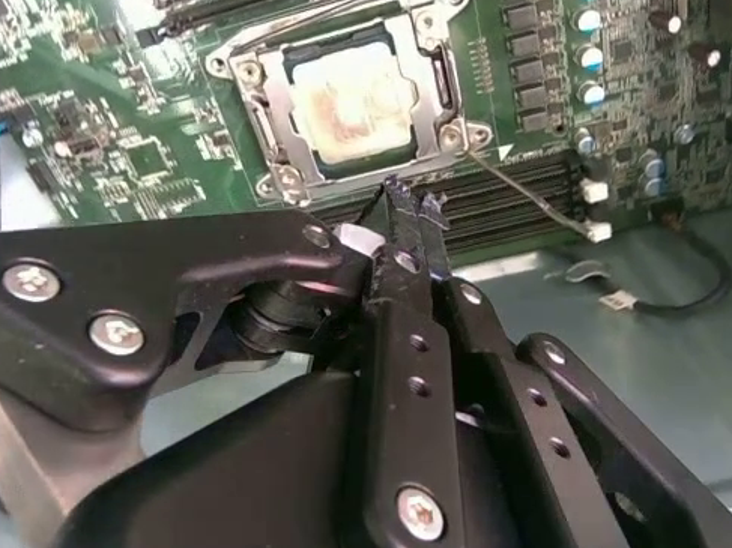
From the camera's viewpoint, is pixel [604, 105] closer in than pixel [492, 370]?
Options: Yes | No
-> No
Does pixel [641, 521] sit beyond the 43 mm mark from the camera?
Options: No | Yes
-> Yes
Could you check if pixel [604, 398] is closer to the camera than 240 mm?
Options: Yes | No
-> Yes
Please report how much more distance separates the camera from pixel [369, 165] than from pixel [21, 264].
Options: 179 mm | 100 mm
-> 179 mm
how far away is pixel [641, 521] from pixel [369, 165]
Options: 96 mm | 181 mm
-> 181 mm
Looking at this photo, what's the depth of pixel [20, 388]?
Options: 35 mm | 19 mm | 66 mm
-> 66 mm
